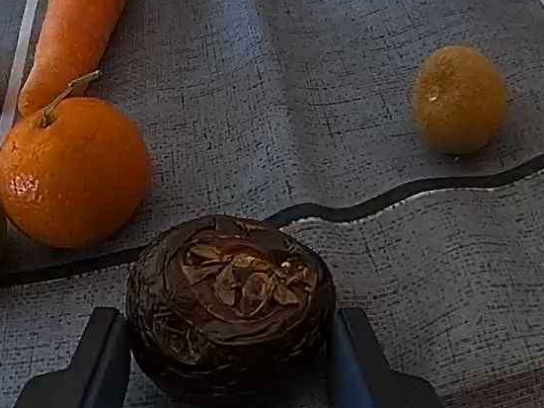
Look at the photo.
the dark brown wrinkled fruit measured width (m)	0.04
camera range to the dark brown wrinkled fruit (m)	0.11
